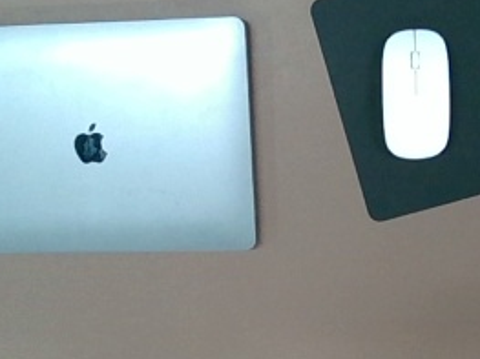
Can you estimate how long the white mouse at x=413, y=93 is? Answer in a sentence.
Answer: Measured along its longest side, the white mouse at x=413, y=93 is about 112 mm.
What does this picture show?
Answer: A closed silver laptop lies on a brown surface next to a white computer mouse on a dark mouse pad.
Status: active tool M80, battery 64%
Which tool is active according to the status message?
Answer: M80
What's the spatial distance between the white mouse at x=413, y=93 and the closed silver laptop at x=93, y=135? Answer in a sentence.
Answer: Between the white mouse at x=413, y=93 and the closed silver laptop at x=93, y=135, the distance is 295 mm.
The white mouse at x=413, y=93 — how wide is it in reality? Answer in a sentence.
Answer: From the image, the width of the white mouse at x=413, y=93 is estimated at 59 mm.
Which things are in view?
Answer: laptop, mouse, mouse pad
